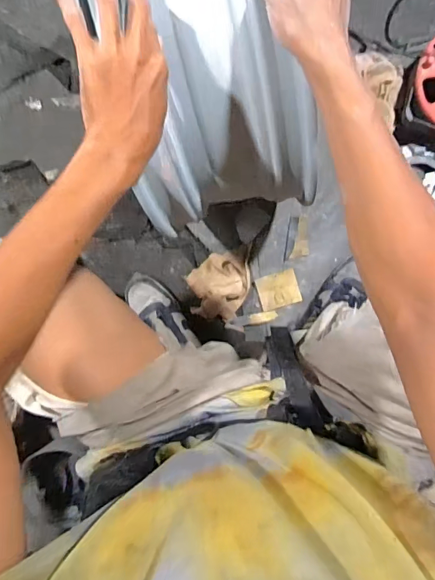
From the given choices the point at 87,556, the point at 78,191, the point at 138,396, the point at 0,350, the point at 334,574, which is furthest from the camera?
the point at 138,396

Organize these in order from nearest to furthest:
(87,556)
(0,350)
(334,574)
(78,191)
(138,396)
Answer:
(334,574) → (87,556) → (0,350) → (78,191) → (138,396)

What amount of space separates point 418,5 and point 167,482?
0.87 metres

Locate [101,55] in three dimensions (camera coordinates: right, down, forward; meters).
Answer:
(-0.097, -0.196, 0.355)

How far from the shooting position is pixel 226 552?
9.67 inches

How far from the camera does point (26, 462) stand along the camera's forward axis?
84.9 cm

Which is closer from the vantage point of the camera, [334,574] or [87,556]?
[334,574]

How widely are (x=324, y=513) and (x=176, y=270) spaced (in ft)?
2.02

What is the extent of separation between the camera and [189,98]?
453 millimetres

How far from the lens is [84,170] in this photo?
0.36 m

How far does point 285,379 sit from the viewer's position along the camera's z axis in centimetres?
50.0

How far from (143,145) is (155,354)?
0.27 m

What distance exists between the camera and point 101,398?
0.49 metres

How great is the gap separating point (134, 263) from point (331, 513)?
26.25 inches

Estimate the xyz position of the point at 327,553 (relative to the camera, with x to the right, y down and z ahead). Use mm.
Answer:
(64, 155, 249)

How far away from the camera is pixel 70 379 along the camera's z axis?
478 mm

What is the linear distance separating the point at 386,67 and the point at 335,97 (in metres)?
0.51

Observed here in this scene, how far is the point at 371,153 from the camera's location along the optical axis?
1.159 feet

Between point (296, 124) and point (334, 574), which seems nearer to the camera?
point (334, 574)

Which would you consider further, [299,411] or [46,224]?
[299,411]

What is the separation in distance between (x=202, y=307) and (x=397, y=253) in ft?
1.62

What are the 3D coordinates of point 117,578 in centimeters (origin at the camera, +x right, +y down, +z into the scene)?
(-5.7, 16.5, 24.2)

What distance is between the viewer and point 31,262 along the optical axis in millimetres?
342
